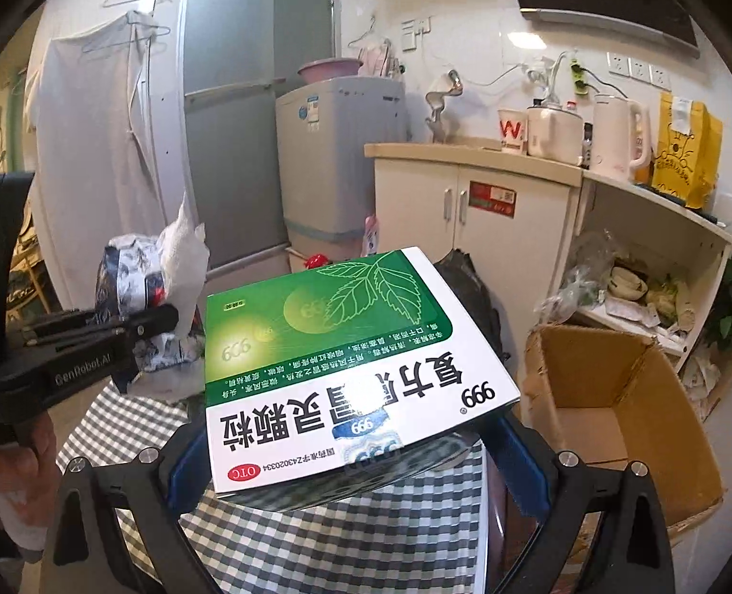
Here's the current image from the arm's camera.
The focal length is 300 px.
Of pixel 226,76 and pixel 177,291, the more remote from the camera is pixel 226,76.
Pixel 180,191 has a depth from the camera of 1.063 m.
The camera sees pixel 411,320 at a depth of 0.097 m.
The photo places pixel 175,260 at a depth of 0.155 m.
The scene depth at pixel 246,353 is 0.089 m.
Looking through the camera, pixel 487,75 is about 0.887 m away.
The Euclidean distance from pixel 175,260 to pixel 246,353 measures 0.110 m.
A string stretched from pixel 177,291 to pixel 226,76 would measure 1.431 m.
